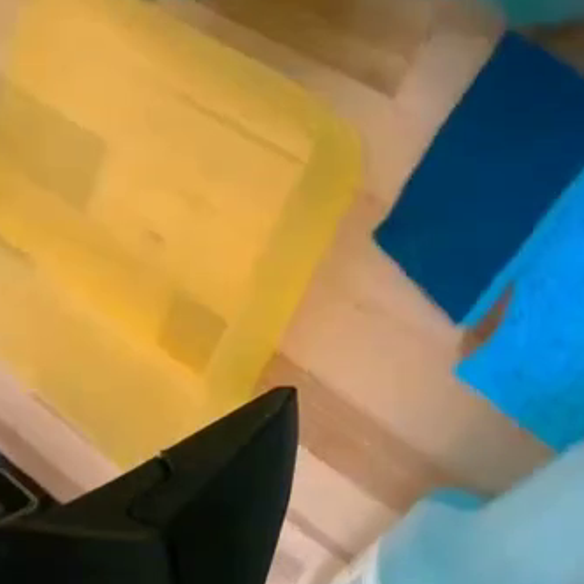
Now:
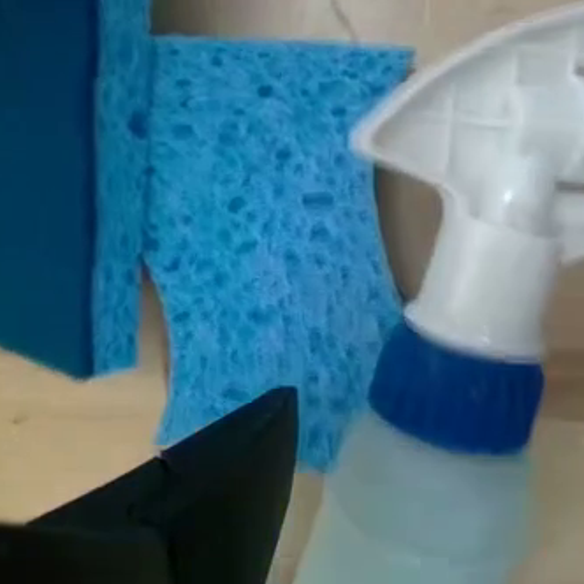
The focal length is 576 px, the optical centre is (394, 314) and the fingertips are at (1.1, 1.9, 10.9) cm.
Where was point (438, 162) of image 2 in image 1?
out of view
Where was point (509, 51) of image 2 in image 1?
out of view
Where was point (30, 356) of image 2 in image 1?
[424, 290]
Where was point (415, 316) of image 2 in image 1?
out of view
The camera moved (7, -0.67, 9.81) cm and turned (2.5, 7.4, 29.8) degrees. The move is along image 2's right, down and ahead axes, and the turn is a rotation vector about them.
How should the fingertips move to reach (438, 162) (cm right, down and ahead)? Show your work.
Match in image 1: out of view, so can't triangulate
Depth ~ 10.9 cm
Right of the camera = (x - centre x) * depth / focal length = (438 - 394) * 10.9 / 576 = 0.8 cm
Down from the camera = (y - centre y) * depth / focal length = (162 - 314) * 10.9 / 576 = -2.9 cm
Offset = (right, down, depth) - fingertips = (0.8, -2.9, 10.9) - (1.1, 1.9, 10.9) = (-0.3, -4.8, 0.0) cm
Is that point where the fingertips would close? no
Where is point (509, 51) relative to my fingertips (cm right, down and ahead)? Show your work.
Match in image 1: out of view, so can't triangulate
Depth ~ 10.8 cm
Right of the camera = (x - centre x) * depth / focal length = (509 - 394) * 10.8 / 576 = 2.2 cm
Down from the camera = (y - centre y) * depth / focal length = (51 - 314) * 10.8 / 576 = -4.9 cm
Offset = (right, down, depth) - fingertips = (2.2, -4.9, 10.8) - (1.1, 1.9, 10.9) = (1.1, -6.8, -0.1) cm
Is that point where the fingertips would close? no
